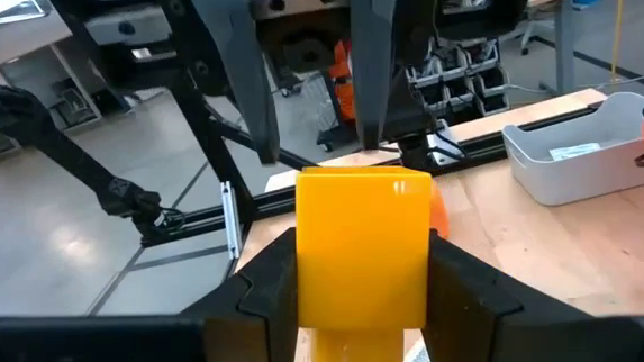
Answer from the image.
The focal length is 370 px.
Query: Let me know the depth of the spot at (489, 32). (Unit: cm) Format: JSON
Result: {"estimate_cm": 16.0}
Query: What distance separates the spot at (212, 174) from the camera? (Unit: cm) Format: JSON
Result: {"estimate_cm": 332.4}
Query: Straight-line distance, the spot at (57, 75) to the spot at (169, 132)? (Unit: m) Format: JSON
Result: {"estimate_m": 1.778}
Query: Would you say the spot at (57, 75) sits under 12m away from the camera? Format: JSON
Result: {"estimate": true}
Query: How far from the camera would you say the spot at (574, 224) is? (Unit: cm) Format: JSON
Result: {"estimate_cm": 48.1}
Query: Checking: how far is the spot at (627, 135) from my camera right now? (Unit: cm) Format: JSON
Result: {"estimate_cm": 56.1}
